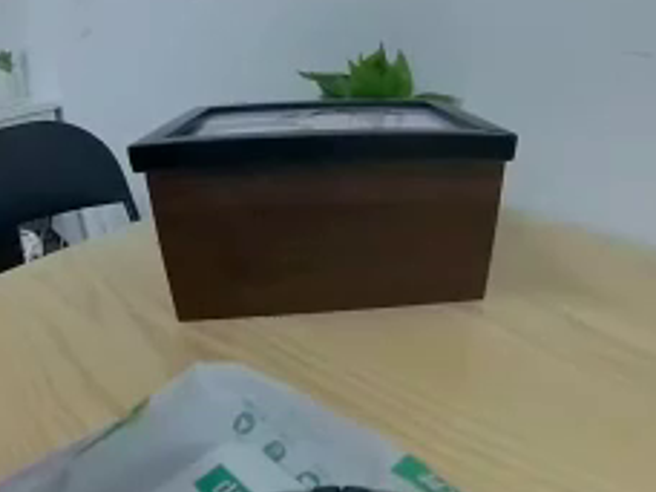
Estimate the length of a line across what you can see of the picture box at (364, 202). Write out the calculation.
Actual span ≈ 20.0 cm
Opposite edges: (154, 216), (502, 194)
Span in pixels = √((502 − 154)² + (216 − 194)²) = 349 px
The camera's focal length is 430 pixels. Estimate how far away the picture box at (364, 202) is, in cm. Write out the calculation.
Distance = focal length × actual span ÷ span in pixels = 430 × 20.0 ÷ 349 = 24.6 cm
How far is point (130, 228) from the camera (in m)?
0.409
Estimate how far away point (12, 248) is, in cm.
88.9
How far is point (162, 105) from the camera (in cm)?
84.9
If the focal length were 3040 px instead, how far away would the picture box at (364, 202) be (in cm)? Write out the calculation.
Distance = focal length × actual span ÷ span in pixels = 3040 × 20.0 ÷ 349 = 174.2 cm
